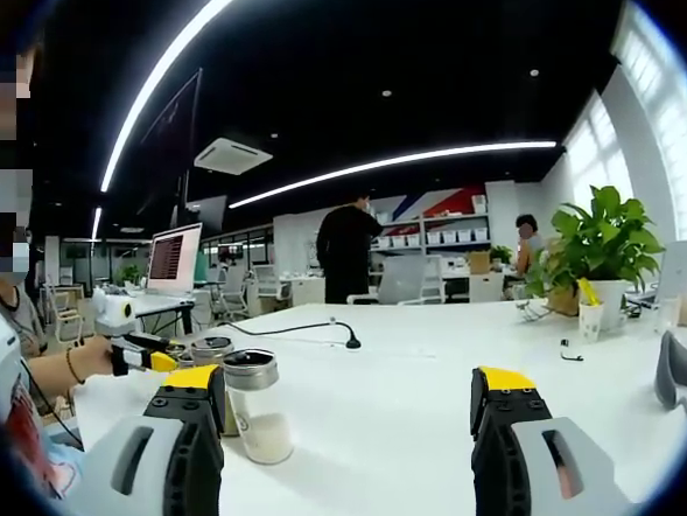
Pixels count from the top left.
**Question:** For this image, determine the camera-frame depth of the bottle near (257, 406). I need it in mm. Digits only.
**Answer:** 186

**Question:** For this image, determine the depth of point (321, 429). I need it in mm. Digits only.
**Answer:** 254

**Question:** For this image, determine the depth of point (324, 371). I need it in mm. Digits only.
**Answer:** 440

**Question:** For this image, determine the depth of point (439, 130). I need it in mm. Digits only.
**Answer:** 2878

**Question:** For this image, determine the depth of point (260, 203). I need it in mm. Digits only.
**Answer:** 5180

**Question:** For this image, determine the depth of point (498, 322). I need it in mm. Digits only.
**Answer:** 629

